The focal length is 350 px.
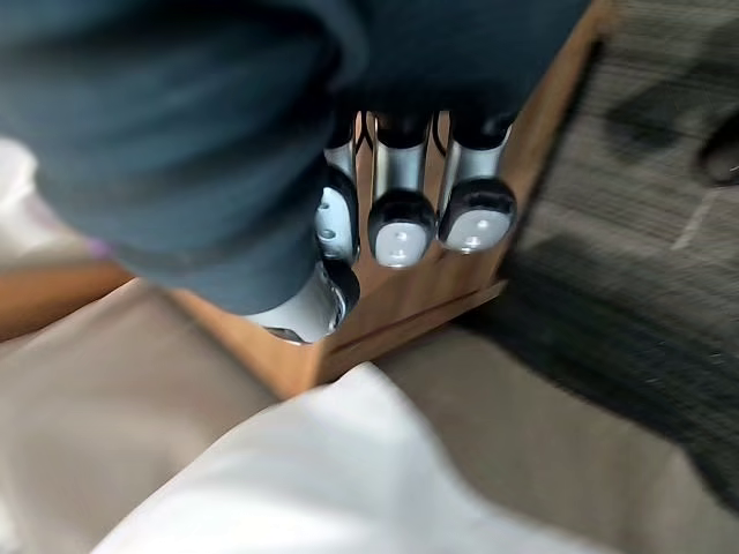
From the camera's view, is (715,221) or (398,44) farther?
(715,221)

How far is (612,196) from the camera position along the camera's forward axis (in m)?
0.60

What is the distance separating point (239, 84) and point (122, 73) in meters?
0.01

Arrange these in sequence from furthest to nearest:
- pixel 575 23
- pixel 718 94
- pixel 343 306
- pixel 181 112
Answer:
pixel 718 94 → pixel 343 306 → pixel 575 23 → pixel 181 112

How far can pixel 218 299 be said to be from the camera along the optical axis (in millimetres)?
66

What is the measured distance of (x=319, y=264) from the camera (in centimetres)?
8.4

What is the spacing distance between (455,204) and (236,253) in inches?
2.76

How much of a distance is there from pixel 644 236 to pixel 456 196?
657 mm

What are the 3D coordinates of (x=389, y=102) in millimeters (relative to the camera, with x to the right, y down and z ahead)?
(6, -38, 71)

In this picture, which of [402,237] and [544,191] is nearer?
[402,237]

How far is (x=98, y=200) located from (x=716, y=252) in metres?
0.76

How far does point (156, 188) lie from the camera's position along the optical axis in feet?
0.15

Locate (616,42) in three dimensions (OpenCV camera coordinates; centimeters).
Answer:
(41.8, -40.6, 56.1)

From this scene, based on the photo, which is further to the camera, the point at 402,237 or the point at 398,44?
the point at 402,237

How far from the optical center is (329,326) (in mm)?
99

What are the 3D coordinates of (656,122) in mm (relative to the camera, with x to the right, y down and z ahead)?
(468, -265, 545)

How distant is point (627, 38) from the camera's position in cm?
55.1

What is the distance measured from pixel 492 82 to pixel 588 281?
0.70 meters

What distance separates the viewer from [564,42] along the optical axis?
64mm

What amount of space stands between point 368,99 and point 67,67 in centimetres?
4.9

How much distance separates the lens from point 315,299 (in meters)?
0.08

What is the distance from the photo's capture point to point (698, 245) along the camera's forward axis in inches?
21.29

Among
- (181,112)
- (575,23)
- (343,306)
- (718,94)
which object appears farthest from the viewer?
(718,94)
